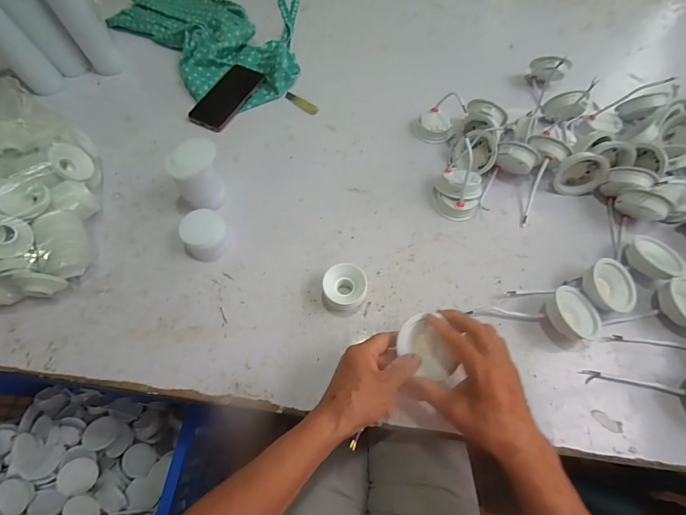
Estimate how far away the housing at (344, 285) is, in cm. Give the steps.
Opposite edges: (344, 263), (344, 312)
Physical span across the view: about 6.7 cm
Span in pixels = 312 - 263 = 49 px
Focal length: about 330 px
Distance = focal length * physical span / span in pixels = 330 * 6.7 / 49 = 45.1 cm
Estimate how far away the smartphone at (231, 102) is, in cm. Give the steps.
Opposite edges: (252, 70), (201, 126)
Physical span across the view: about 14.8 cm
Span in pixels = sqrt((252 - 201)^2 + (126 - 70)^2) = 76 px
Distance = focal length * physical span / span in pixels = 330 * 14.8 / 76 = 64.3 cm
